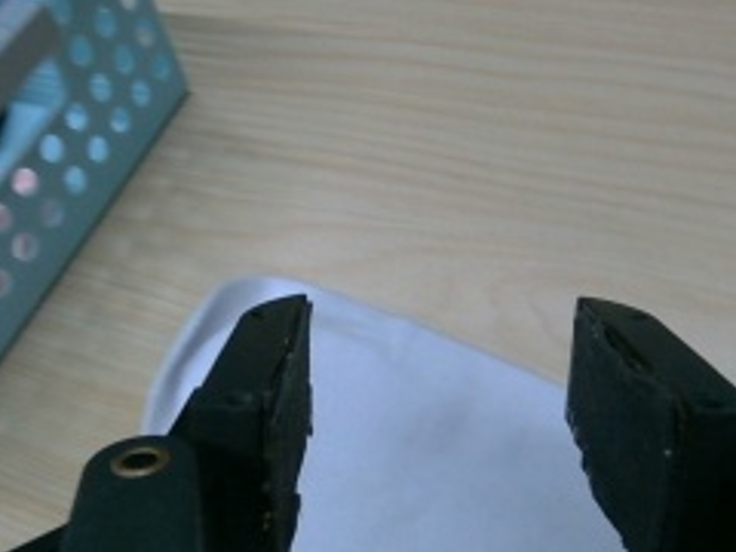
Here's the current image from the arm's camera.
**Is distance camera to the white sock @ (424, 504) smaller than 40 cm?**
yes

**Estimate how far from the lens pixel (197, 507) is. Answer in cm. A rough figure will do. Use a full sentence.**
Pixel (197, 507) has a depth from the camera of 6 cm.

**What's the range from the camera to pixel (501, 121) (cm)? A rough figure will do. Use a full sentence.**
The photo places pixel (501, 121) at a depth of 25 cm.

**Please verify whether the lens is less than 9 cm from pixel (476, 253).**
no

